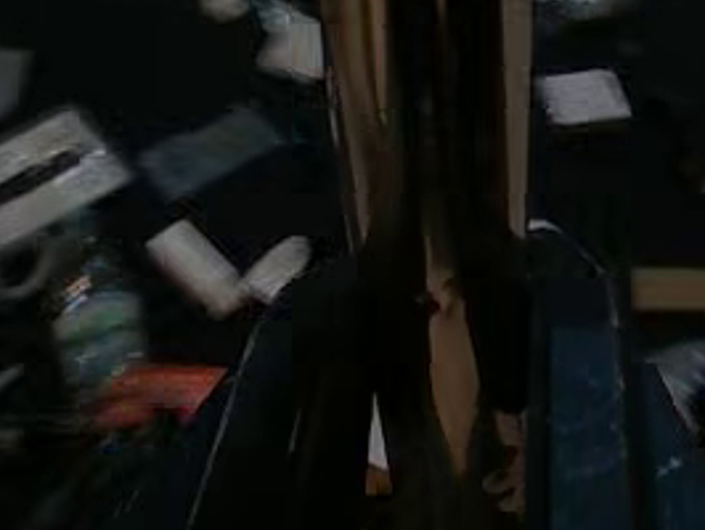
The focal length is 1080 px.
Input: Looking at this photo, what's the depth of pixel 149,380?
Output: Approximately 83.8 centimeters.
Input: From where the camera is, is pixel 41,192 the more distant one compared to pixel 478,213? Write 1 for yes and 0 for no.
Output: 1
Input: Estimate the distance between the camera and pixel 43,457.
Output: Approximately 82.6 centimeters.
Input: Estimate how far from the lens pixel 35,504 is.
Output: Approximately 80.5 centimeters.
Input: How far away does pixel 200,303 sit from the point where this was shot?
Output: Approximately 89.1 centimeters.
